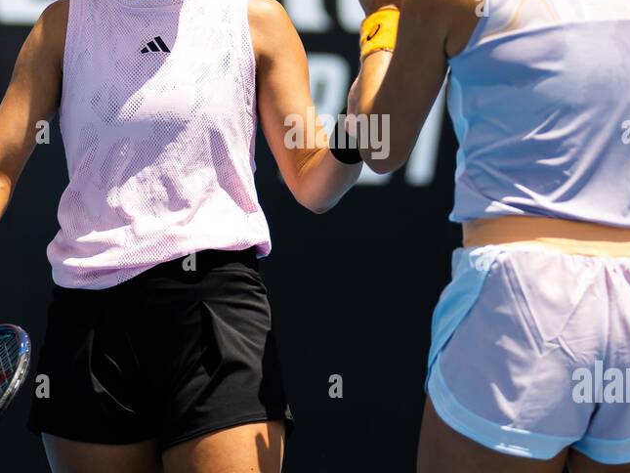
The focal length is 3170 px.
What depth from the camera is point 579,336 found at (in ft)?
15.4

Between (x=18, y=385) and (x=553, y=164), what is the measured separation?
1.12 m

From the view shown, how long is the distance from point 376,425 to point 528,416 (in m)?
4.62

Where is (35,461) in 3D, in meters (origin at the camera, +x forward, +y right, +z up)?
(9.34, -0.82, -0.66)

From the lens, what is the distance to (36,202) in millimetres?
9248

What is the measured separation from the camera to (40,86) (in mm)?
5796

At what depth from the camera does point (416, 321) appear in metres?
9.31

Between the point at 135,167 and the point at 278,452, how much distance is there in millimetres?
559

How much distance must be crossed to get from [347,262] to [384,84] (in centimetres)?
433

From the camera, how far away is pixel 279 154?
19.1 feet

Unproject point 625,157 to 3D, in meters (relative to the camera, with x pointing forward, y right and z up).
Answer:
(4.78, 0.47, 0.12)

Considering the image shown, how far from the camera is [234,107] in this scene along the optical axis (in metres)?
5.66

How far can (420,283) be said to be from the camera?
366 inches

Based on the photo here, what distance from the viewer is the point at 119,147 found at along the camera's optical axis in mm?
5567

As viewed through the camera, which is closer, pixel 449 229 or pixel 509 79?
pixel 509 79

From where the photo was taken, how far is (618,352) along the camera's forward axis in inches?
185

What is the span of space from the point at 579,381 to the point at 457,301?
0.27 m

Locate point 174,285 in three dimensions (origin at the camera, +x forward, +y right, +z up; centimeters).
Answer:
(552, -24, -9)

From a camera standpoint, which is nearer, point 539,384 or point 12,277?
point 539,384

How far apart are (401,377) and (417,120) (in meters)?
4.37

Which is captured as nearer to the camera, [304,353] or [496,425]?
[496,425]

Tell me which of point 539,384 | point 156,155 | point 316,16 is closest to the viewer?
point 539,384

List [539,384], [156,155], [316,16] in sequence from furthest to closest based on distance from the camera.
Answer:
1. [316,16]
2. [156,155]
3. [539,384]
